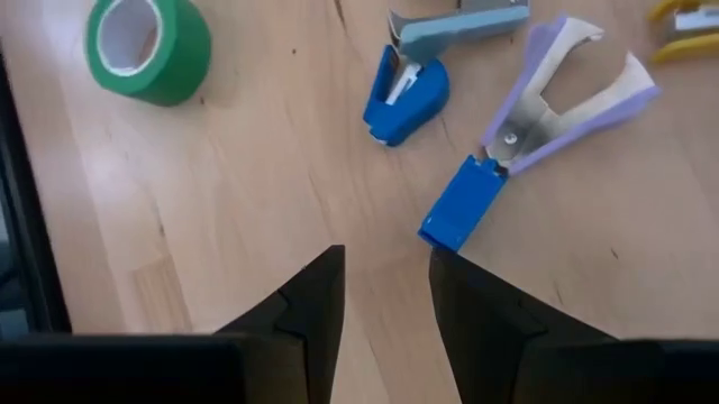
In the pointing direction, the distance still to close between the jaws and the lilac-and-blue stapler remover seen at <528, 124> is 4.2 centimeters.
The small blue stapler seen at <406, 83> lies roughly 7.8 centimeters from the fingertips.
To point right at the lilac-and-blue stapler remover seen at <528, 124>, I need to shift 5.3 centimeters right and 3.5 centimeters up.
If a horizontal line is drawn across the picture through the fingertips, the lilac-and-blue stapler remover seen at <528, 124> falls above it.
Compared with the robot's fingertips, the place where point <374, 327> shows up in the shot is lower.
